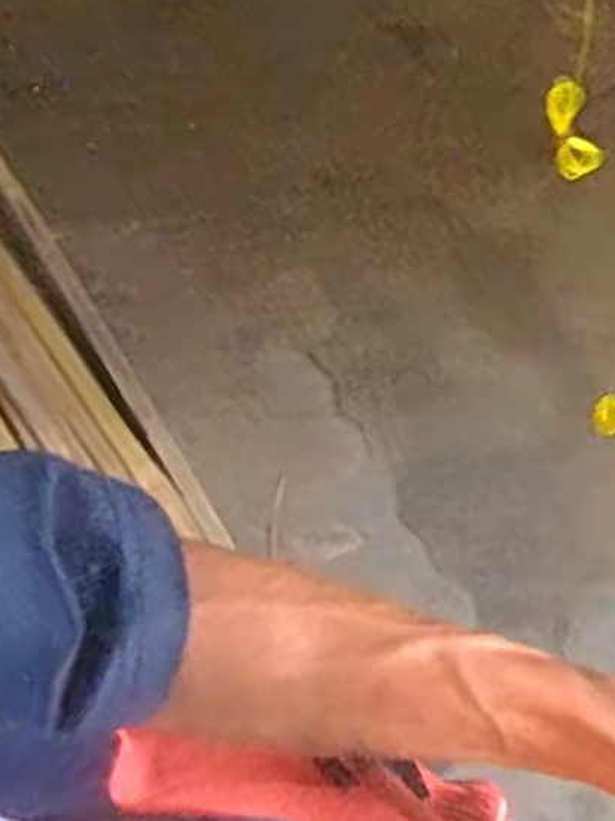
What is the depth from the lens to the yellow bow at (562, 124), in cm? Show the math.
Edges: (555, 80), (584, 177)
Real size parallel to the image plane ≈ 7.1 cm
Size in the image = √((584 − 555)² + (177 − 80)²) = 101 px
Focal length ≈ 1070 px
Depth = focal length × real size ÷ size in the image = 1070 × 7.1 ÷ 101 = 75.2 cm
